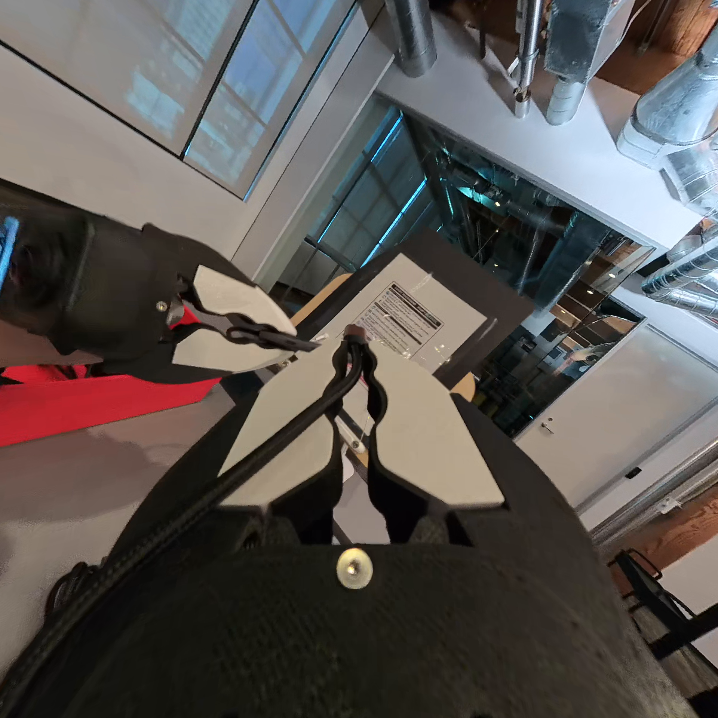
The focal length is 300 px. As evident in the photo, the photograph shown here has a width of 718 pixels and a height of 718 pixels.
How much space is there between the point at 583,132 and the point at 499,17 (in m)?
1.337

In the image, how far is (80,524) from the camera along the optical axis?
0.991 feet

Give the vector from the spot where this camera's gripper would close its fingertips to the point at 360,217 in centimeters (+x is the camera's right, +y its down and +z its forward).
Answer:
(2.2, -228.5, 473.3)

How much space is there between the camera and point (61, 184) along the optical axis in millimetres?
2145

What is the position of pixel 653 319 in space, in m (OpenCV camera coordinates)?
(3.044, -0.408, 3.114)

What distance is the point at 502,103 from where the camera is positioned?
2.536 metres

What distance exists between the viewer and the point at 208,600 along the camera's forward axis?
47 mm

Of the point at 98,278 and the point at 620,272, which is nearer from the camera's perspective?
the point at 98,278

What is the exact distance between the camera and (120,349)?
166 millimetres

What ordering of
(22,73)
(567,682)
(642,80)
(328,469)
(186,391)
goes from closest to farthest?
(567,682)
(328,469)
(186,391)
(22,73)
(642,80)

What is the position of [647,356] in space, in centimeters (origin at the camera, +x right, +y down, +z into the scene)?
(305.3, -2.2, 318.8)

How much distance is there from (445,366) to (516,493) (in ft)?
1.486

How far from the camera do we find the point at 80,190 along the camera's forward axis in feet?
7.347

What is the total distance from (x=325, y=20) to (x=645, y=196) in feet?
9.932

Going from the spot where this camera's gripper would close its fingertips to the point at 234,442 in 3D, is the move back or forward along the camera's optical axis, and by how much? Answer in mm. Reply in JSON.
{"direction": "back", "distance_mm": 67}

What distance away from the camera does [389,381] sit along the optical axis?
101mm

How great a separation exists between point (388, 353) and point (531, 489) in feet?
0.210

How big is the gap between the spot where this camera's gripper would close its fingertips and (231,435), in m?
0.077

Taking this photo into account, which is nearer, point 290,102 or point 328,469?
point 328,469

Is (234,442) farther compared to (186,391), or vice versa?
(186,391)

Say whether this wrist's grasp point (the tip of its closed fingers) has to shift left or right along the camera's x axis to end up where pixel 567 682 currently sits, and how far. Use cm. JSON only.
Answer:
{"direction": "right", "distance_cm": 2.8}

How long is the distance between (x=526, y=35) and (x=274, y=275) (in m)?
2.977

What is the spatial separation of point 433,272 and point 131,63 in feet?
9.527

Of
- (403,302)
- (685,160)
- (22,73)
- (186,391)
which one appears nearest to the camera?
(186,391)

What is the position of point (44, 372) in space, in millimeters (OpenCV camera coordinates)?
(-408, 18, 391)

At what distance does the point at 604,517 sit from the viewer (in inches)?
129.04

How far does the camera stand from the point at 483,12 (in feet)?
7.270
